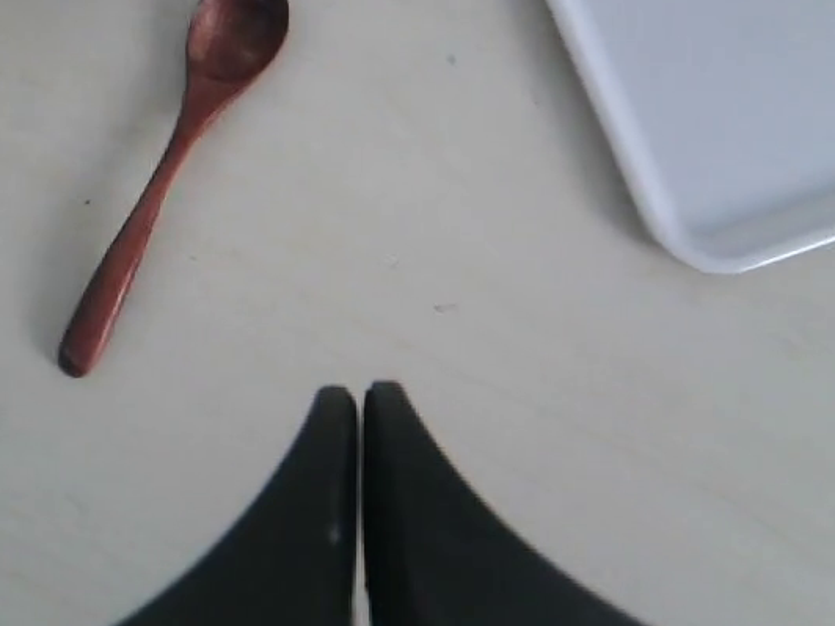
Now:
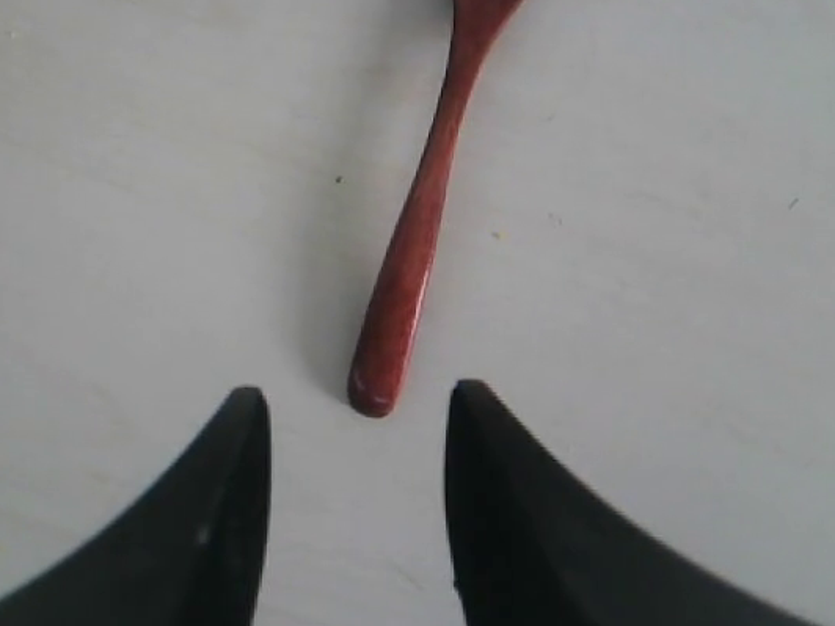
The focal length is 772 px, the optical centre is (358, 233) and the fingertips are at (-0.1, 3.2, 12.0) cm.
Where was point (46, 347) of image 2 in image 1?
out of view
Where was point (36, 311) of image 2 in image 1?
out of view
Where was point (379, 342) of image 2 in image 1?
[85, 318]
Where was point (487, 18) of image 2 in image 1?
[206, 107]
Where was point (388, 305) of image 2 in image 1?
[97, 292]
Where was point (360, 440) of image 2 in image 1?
[60, 393]
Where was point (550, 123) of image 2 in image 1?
[243, 185]
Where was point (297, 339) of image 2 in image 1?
[29, 312]
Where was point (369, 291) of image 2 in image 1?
[87, 283]
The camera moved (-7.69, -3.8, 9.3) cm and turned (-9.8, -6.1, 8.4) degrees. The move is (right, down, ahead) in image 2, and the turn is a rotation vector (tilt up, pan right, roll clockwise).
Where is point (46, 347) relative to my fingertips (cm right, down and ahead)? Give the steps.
Same point in image 1: out of view, so can't triangulate
Depth ≈ 23.6 cm
Right of the camera = (x − centre x) × depth / focal length = (46 − 358) × 23.6 / 772 = -9.5 cm
Down from the camera = (y − centre y) × depth / focal length = (347 − 233) × 23.6 / 772 = 3.5 cm
Offset = (right, down, depth) − fingertips = (-9.5, 3.5, 23.6) − (-0.1, 3.2, 12.0) = (-9.4, 0.3, 11.6) cm
Between the fingers? no
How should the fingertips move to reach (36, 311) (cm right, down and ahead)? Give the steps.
Same point in image 1: out of view, so can't triangulate
Depth ≈ 23.6 cm
Right of the camera = (x − centre x) × depth / focal length = (36 − 358) × 23.6 / 772 = -9.8 cm
Down from the camera = (y − centre y) × depth / focal length = (311 − 233) × 23.6 / 772 = 2.4 cm
Offset = (right, down, depth) − fingertips = (-9.8, 2.4, 23.6) − (-0.1, 3.2, 12.0) = (-9.7, -0.8, 11.6) cm
Between the fingers? no
